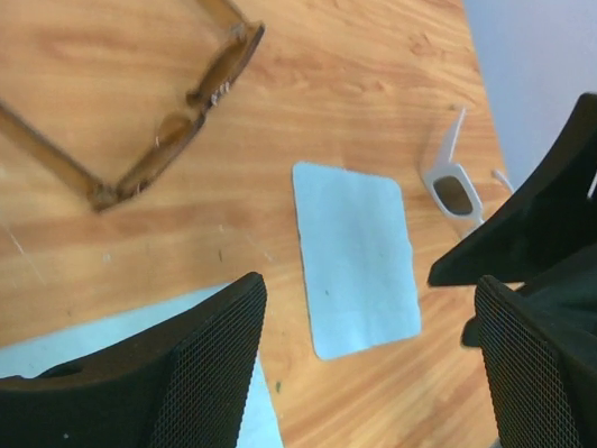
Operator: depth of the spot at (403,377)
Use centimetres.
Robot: 38.6 centimetres
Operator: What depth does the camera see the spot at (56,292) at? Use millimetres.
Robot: 232 millimetres
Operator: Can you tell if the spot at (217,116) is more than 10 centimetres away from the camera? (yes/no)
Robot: yes
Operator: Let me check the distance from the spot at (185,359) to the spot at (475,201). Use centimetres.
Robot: 41.1 centimetres
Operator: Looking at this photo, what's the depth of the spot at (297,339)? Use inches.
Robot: 12.6 inches
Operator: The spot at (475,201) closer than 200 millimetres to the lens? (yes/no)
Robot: no
